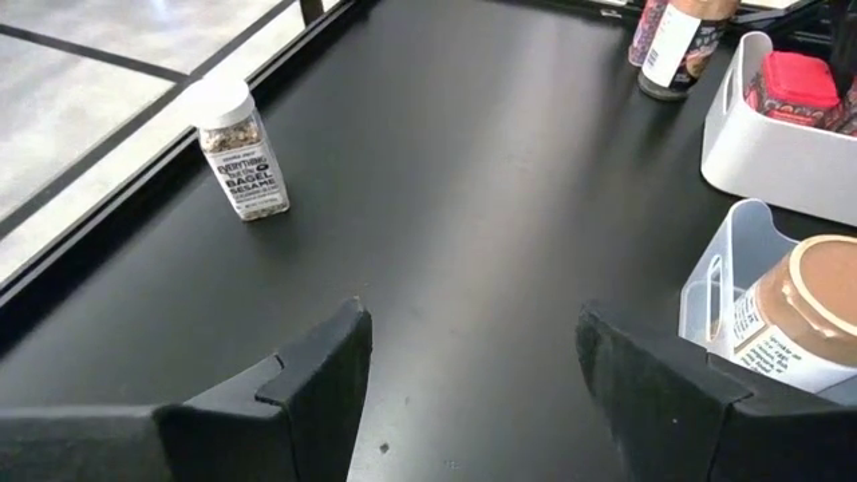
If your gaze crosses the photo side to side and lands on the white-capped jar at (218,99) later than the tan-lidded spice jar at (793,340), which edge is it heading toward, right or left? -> left
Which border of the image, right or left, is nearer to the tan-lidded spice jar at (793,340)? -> right
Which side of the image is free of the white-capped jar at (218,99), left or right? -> right
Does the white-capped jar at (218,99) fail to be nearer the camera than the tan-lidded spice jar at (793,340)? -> yes
